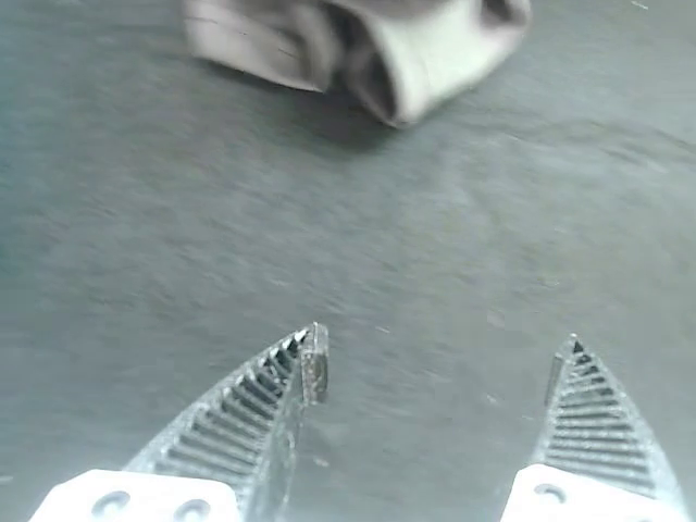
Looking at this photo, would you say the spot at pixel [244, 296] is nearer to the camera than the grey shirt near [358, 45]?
yes
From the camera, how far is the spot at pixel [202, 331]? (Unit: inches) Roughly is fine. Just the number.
6
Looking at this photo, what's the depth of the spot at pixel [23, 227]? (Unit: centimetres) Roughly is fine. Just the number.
14
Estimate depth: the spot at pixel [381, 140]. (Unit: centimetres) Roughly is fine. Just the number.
18
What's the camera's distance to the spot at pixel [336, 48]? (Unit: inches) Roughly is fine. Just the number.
7
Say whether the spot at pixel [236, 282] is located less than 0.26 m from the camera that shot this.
yes
